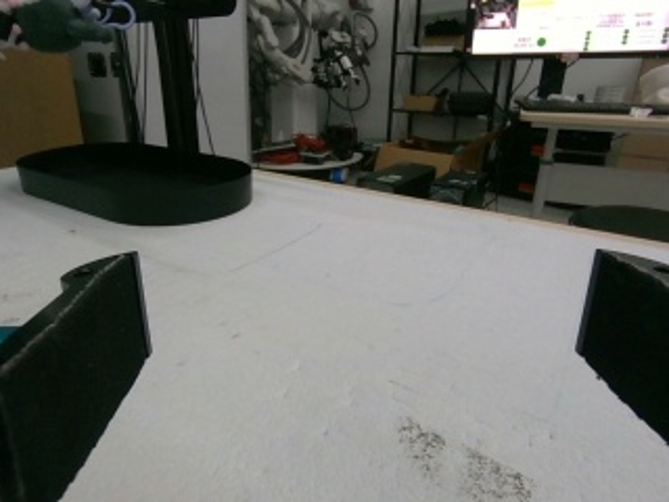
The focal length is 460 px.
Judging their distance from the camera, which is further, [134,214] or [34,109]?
[34,109]

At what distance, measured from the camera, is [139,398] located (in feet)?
0.625

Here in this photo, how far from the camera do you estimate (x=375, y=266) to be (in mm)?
320

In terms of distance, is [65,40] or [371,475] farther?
[65,40]

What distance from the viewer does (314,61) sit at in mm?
2943

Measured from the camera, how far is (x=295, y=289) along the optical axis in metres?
0.287

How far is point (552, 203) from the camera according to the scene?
1.803 metres

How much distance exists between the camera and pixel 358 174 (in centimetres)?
329.0

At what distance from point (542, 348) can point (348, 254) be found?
0.150 m

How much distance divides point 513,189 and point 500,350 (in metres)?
2.775

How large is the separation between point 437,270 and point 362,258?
5.4 cm

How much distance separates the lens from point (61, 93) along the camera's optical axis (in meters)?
1.803

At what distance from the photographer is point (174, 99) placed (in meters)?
0.502

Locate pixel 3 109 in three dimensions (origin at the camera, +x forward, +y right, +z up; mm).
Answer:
(1652, -1256, 536)

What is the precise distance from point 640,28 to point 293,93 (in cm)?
201.0

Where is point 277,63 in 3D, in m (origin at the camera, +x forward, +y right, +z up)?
(2.741, -0.351, 1.138)

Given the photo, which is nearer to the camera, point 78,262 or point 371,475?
point 371,475
